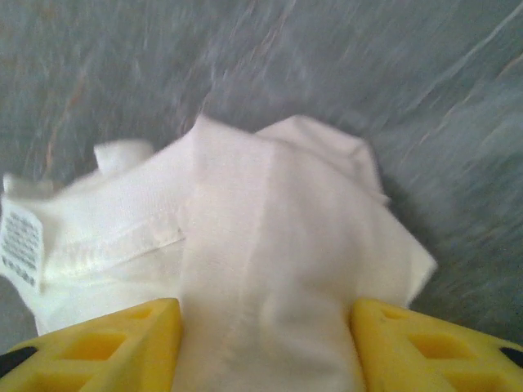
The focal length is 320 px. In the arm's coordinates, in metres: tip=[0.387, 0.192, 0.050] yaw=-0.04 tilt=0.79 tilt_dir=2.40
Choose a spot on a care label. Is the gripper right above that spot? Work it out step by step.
Care label: at (20, 228)
Going straight down, the gripper lands at: (266, 313)
Error right in the image ≈ -0.089 m
Error up in the image ≈ 0.022 m
Image right, in the arm's axes = (cos(yaw), sin(yaw)) = (cos(-0.04), sin(-0.04)) = (0.999, -0.040)
Image up, in the arm's axes = (-sin(yaw), cos(yaw)) = (0.040, 0.999)
Move = error right × image right + error up × image up = -0.089 × (0.999, -0.040) + 0.022 × (0.040, 0.999) = (-0.088, 0.026) m
Target = tip + move = (0.387, 0.192) + (-0.088, 0.026) = (0.299, 0.218) m
Distance to move = √((-0.088)² + 0.026²) = 0.092 m
Lined up (within 0.02 m)? 0.092 ≥ 0.02, so no
